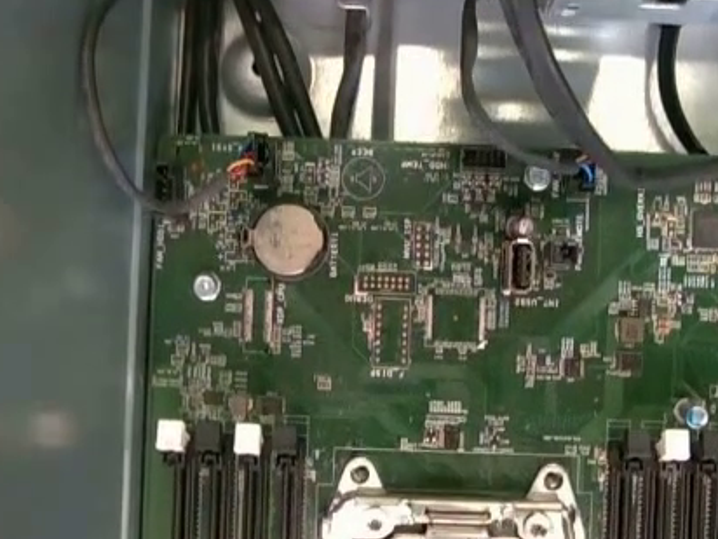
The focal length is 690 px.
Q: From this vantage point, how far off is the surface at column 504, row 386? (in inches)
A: Somewhere near 8in.
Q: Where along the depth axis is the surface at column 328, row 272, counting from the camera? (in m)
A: 0.20m.
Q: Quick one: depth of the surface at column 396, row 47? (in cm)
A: I'd say 22cm.
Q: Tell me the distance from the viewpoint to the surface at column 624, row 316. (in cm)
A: 20cm, roughly.
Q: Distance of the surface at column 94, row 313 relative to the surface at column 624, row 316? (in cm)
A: Roughly 14cm in a straight line.
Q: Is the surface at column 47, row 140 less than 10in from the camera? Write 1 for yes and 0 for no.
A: 1
